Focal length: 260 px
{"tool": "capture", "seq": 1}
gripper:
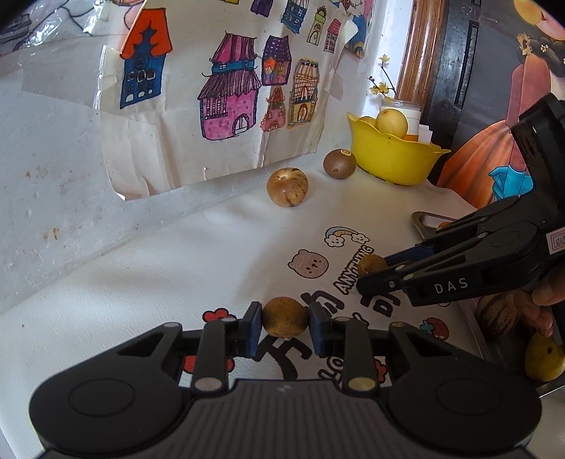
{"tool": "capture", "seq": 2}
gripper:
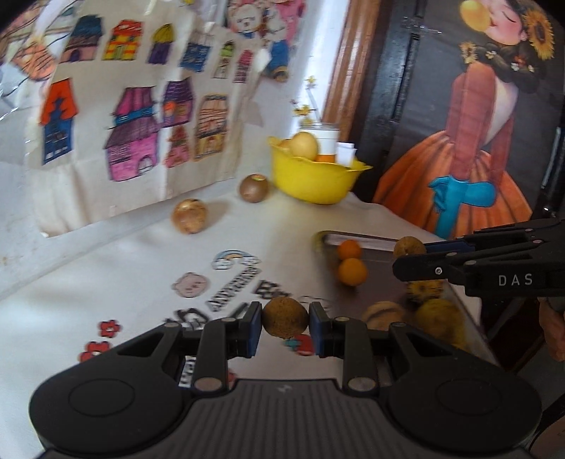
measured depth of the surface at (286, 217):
44.8 cm
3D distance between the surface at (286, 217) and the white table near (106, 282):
30.5 cm
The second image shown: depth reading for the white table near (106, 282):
22.2 cm
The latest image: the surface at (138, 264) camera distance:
26.0 cm
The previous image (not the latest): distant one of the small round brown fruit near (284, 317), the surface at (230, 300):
the surface at (230, 300)
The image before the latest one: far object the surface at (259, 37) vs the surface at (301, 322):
the surface at (259, 37)
